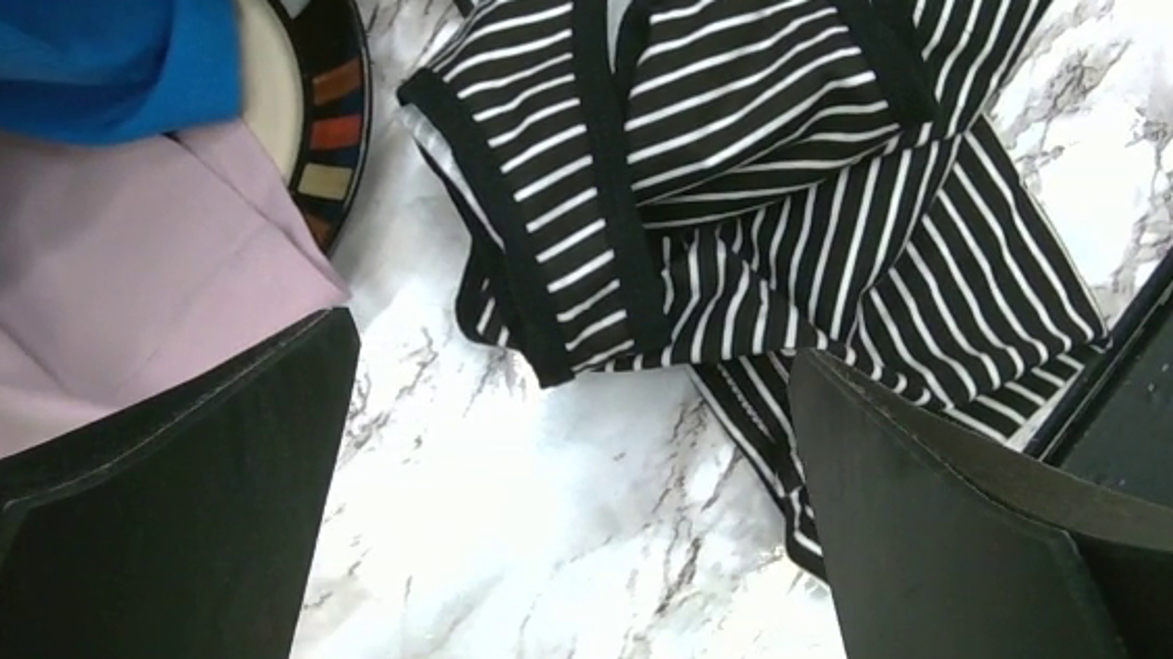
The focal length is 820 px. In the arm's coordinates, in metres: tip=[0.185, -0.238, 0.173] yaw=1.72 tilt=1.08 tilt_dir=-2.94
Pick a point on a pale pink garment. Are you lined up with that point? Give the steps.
Pale pink garment: at (98, 275)
Spot straight below the gripper: (621, 399)
Error right in the picture ≈ -0.201 m
Error up in the picture ≈ 0.048 m
Picture right, in the arm's axes = (cos(yaw), sin(yaw)) = (cos(1.72), sin(1.72)) = (-0.149, 0.989)
Picture up, in the arm's axes = (-sin(yaw), cos(yaw)) = (-0.989, -0.149)
Move = error right × picture right + error up × picture up = -0.201 × (-0.149, 0.989) + 0.048 × (-0.989, -0.149) = (-0.018, -0.206) m
Target = tip + move = (0.185, -0.238) + (-0.018, -0.206) = (0.167, -0.444) m
Length of the move = √((-0.018)² + (-0.206)²) = 0.207 m
Lined up (within 0.02 m)? 0.207 ≥ 0.02, so no
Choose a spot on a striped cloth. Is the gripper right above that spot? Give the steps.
Striped cloth: at (741, 183)
Spot straight below the gripper: (621, 399)
Error right in the picture ≈ 0.044 m
Error up in the picture ≈ 0.069 m
Picture right, in the arm's axes = (cos(yaw), sin(yaw)) = (cos(1.72), sin(1.72)) = (-0.149, 0.989)
Picture up, in the arm's axes = (-sin(yaw), cos(yaw)) = (-0.989, -0.149)
Move = error right × picture right + error up × picture up = 0.044 × (-0.149, 0.989) + 0.069 × (-0.989, -0.149) = (-0.075, 0.033) m
Target = tip + move = (0.185, -0.238) + (-0.075, 0.033) = (0.110, -0.205) m
Length of the move = √((-0.075)² + 0.033²) = 0.082 m
Lined up (within 0.02 m)? 0.082 ≥ 0.02, so no
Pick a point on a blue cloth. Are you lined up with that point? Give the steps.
Blue cloth: at (117, 63)
Spot straight below the gripper: (621, 399)
Error right in the picture ≈ -0.176 m
Error up in the picture ≈ 0.119 m
Picture right, in the arm's axes = (cos(yaw), sin(yaw)) = (cos(1.72), sin(1.72)) = (-0.149, 0.989)
Picture up, in the arm's axes = (-sin(yaw), cos(yaw)) = (-0.989, -0.149)
Move = error right × picture right + error up × picture up = -0.176 × (-0.149, 0.989) + 0.119 × (-0.989, -0.149) = (-0.091, -0.192) m
Target = tip + move = (0.185, -0.238) + (-0.091, -0.192) = (0.094, -0.430) m
Length of the move = √((-0.091)² + (-0.192)²) = 0.212 m
Lined up (within 0.02 m)? 0.212 ≥ 0.02, so no
